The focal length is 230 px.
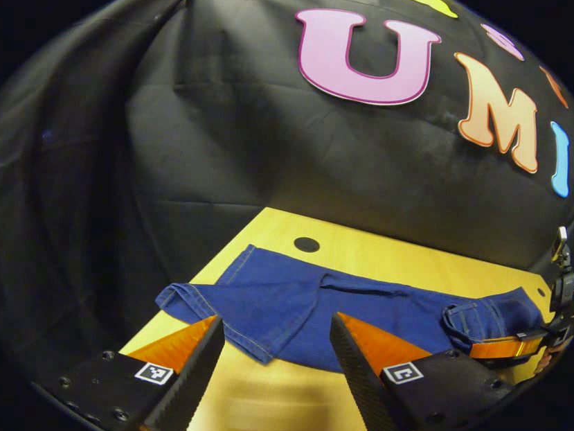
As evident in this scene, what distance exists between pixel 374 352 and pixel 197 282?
0.306m

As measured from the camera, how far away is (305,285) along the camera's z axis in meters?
0.335

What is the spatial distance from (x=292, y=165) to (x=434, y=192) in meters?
0.363

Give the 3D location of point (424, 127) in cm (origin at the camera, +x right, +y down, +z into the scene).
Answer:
(30.3, -22.7, 38.7)

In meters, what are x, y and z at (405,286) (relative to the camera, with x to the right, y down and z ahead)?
(0.224, 0.147, 0.353)

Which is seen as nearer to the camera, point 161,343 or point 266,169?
point 161,343

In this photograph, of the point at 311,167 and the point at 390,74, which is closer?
the point at 390,74

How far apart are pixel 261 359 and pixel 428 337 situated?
24.9cm

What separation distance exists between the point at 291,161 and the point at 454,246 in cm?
52.9

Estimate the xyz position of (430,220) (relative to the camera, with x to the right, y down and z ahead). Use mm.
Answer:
(375, 9, 494)

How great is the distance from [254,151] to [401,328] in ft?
1.750

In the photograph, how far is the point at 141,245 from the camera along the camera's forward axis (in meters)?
0.673

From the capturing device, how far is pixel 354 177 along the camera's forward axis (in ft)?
1.659

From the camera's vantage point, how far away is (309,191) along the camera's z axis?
560 mm

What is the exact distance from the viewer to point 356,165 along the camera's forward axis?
19.26 inches

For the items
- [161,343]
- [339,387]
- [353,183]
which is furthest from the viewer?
[353,183]

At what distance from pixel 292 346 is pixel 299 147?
459 mm

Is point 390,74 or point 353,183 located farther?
point 353,183

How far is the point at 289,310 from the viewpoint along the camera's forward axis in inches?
11.02

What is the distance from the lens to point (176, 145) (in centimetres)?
54.1

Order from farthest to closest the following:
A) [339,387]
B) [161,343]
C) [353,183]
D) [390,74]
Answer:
[353,183] → [390,74] → [339,387] → [161,343]

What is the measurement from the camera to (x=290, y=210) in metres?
0.605

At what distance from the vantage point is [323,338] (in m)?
0.235
